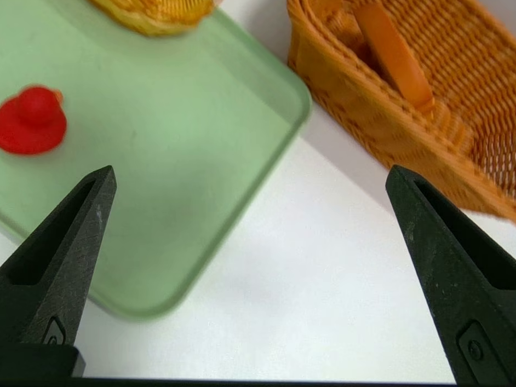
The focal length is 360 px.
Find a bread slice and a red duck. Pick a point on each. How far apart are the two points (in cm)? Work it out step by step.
Bread slice: at (393, 52), depth ≈ 26.9 cm
Red duck: at (28, 120), depth ≈ 23.1 cm
Gap in the image plane ≈ 26.4 cm
Depth gap = 26.9 − 23.1 = 3.8 cm
Straight-line distance = √(gap in the image plane² + depth gap²) = √(26.4² + 3.8²) = 26.7 cm
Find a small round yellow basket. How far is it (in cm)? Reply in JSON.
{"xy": [153, 10], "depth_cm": 30.7}
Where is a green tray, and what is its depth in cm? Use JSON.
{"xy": [172, 134], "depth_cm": 29.7}
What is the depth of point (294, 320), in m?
0.286
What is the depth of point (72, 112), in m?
0.274
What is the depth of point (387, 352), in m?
0.305
